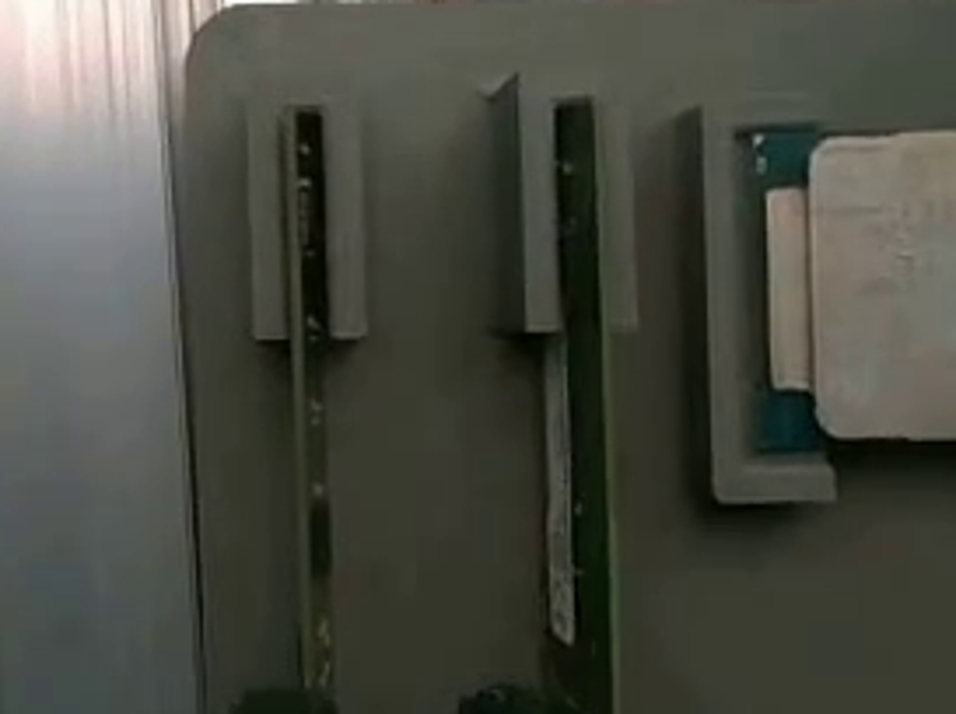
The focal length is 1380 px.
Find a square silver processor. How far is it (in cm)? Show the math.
Pixel: (954, 239)
Endpoints: (954, 134), (954, 439)
Size in pixels = 439 - 134 = 305 px
True size ≈ 4.3 cm
Depth = focal length × true size / size in pixels = 1380 × 4.3 / 305 = 19.5 cm
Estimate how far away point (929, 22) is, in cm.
20.7
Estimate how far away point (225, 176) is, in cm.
20.6
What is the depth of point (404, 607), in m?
0.205
